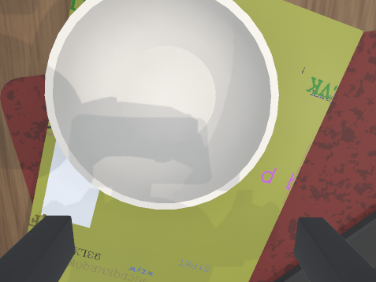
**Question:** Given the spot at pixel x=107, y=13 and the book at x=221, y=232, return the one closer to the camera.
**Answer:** the spot at pixel x=107, y=13

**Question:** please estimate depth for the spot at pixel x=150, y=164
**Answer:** around 5.6 inches

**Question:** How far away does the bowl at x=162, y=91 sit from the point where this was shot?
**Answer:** around 5.6 inches

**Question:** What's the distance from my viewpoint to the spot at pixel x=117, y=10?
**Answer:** around 4.5 inches

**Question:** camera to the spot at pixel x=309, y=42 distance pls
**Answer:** around 5.5 inches

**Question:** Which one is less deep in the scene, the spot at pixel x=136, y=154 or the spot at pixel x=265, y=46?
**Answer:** the spot at pixel x=265, y=46

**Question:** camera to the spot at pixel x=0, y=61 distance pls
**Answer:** around 6.1 inches

